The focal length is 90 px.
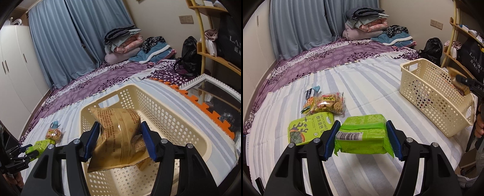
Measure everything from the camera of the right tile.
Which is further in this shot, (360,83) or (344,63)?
(344,63)

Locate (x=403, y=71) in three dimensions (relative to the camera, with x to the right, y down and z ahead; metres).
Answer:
(0.122, -0.080, 0.248)

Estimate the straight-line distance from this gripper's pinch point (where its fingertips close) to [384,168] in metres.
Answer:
0.13

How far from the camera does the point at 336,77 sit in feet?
1.43

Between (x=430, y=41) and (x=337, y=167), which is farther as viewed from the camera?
(x=430, y=41)

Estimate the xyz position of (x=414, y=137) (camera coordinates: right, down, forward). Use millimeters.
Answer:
(138, 102, 200)

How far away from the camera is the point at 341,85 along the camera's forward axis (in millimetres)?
377

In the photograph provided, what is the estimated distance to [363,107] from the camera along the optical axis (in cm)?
28.8

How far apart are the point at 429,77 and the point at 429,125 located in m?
0.23

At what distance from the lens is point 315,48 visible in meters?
1.07

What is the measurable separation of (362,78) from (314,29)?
4.175ft

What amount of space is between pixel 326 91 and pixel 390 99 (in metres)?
0.25

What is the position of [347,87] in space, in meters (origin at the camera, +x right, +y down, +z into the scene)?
(-0.057, -0.044, 0.361)

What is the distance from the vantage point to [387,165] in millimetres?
161

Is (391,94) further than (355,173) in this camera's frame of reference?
Yes

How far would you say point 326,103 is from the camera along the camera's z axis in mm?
244

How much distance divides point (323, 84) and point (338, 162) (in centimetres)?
33.3

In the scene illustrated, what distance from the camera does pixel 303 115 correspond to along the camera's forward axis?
277 millimetres

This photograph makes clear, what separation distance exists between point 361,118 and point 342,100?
0.529ft

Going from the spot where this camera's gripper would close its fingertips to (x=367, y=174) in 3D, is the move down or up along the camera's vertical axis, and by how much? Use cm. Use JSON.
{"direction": "down", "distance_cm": 12.8}

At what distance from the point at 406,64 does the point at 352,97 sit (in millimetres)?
215

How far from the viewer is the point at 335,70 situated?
0.60 m

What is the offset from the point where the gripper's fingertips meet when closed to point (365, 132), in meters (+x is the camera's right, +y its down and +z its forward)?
(0.003, 0.001, -0.035)

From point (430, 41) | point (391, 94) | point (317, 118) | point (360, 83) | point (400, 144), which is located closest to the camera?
point (400, 144)

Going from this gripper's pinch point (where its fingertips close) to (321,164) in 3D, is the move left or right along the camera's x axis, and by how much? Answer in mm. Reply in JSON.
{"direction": "left", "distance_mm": 29}

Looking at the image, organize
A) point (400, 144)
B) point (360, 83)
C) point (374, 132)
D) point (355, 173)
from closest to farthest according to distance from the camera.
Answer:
1. point (400, 144)
2. point (374, 132)
3. point (355, 173)
4. point (360, 83)

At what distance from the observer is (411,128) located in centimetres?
22.1
